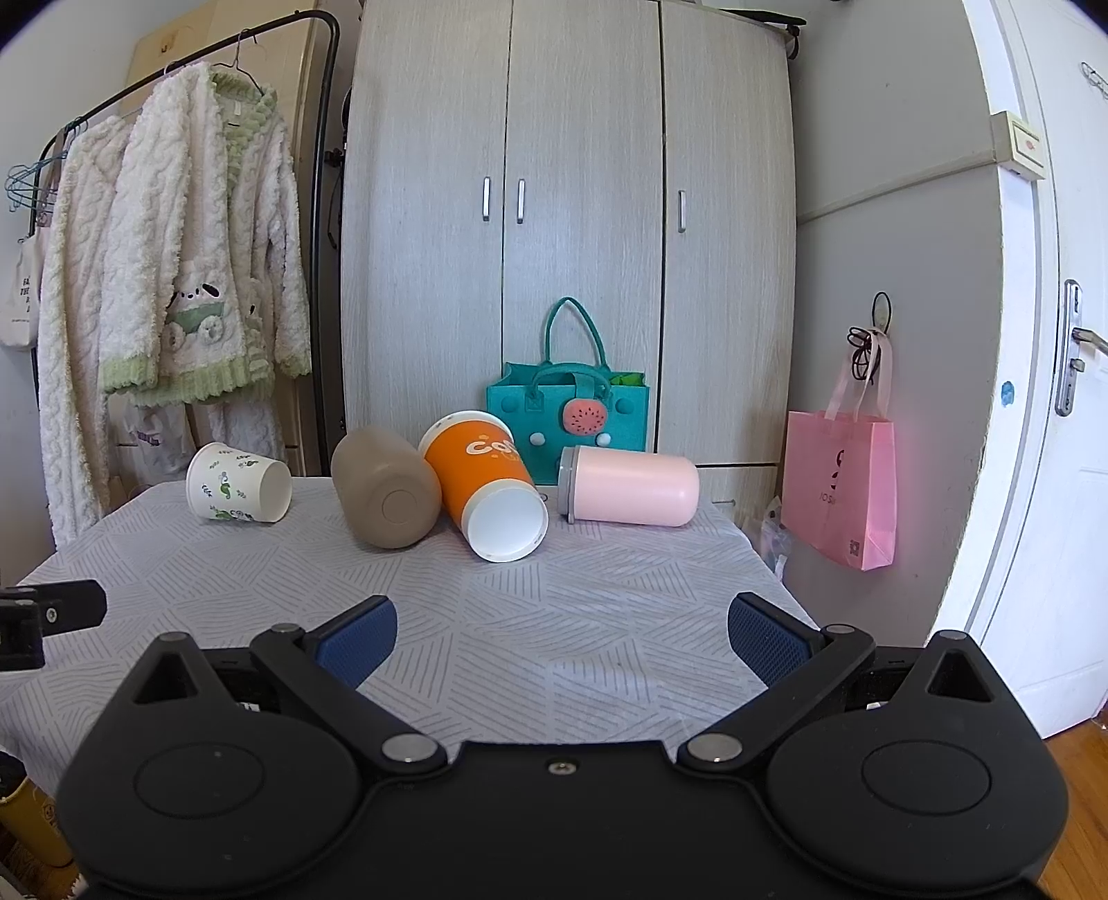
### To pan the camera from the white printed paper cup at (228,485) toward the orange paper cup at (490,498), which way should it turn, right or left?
right

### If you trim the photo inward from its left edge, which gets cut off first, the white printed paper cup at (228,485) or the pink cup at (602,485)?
the white printed paper cup

